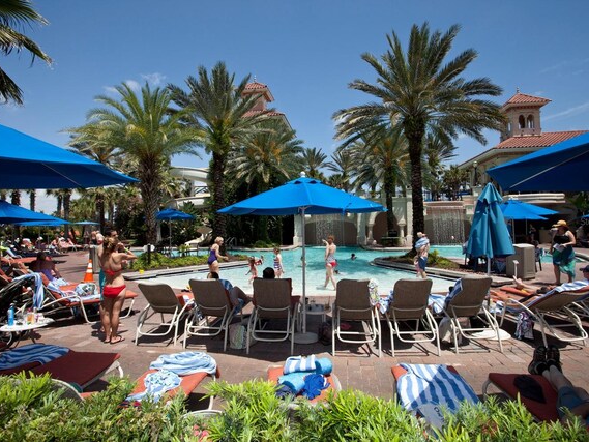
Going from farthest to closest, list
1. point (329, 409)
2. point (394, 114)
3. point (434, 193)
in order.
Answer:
point (434, 193), point (394, 114), point (329, 409)

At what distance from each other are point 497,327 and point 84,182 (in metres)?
6.29

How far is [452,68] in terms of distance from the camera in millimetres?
14807

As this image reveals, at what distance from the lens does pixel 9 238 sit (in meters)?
30.4

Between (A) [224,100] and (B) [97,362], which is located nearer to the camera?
(B) [97,362]

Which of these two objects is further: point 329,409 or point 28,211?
point 28,211

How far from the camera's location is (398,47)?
15.3m

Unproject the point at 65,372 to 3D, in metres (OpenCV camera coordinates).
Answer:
(-2.19, 1.45, 3.34)

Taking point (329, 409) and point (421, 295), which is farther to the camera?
point (421, 295)

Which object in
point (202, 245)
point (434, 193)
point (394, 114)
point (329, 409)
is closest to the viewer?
point (329, 409)

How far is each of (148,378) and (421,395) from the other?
2351mm

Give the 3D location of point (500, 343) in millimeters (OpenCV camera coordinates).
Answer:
(2970, 1763, 5103)

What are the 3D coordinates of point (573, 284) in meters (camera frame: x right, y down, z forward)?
(4.50, 1.02, 5.71)

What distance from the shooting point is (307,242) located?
3461 centimetres

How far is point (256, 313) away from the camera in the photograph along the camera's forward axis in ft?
18.5

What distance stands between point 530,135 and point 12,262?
44.9 metres

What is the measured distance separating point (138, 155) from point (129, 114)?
6.57ft

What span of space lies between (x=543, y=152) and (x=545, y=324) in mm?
3004

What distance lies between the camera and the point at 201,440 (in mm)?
1646

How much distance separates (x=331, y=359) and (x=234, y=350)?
1505 millimetres

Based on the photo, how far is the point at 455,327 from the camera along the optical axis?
5.43m

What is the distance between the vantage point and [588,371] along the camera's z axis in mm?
4399

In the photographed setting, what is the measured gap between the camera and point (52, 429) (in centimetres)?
165
